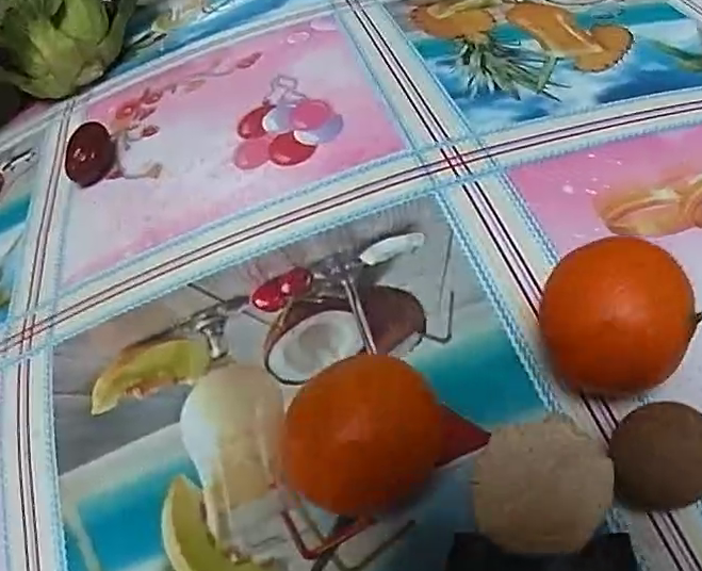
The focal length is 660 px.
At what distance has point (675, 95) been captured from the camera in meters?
0.207

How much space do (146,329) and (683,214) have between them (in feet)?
0.510

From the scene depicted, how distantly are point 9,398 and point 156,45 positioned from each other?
8.21 inches

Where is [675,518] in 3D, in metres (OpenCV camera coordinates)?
(0.065, 0.047, 0.114)

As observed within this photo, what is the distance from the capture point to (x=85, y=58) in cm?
29.0

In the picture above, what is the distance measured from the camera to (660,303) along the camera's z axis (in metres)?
0.119

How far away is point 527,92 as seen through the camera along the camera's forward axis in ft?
0.719

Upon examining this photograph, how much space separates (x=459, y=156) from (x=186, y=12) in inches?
8.94

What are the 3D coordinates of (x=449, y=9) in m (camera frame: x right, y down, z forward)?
(0.037, -0.126, 0.277)

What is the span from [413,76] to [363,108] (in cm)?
2.5

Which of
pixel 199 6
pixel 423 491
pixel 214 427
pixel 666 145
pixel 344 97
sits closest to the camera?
pixel 423 491

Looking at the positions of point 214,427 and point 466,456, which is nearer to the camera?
point 466,456

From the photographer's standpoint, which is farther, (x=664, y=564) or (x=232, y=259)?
(x=232, y=259)

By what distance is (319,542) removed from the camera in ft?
0.427

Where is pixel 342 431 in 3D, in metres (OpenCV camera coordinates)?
(-0.002, 0.027, 0.119)

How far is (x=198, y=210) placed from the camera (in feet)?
0.696

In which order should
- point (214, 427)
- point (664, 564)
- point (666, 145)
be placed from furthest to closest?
point (666, 145) → point (214, 427) → point (664, 564)

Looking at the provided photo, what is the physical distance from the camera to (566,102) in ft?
0.695

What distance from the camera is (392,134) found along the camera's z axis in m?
0.215

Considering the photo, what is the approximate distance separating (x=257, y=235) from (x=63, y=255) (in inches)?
3.03

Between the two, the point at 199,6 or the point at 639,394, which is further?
the point at 199,6

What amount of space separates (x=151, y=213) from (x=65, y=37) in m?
0.133

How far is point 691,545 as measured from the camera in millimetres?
110
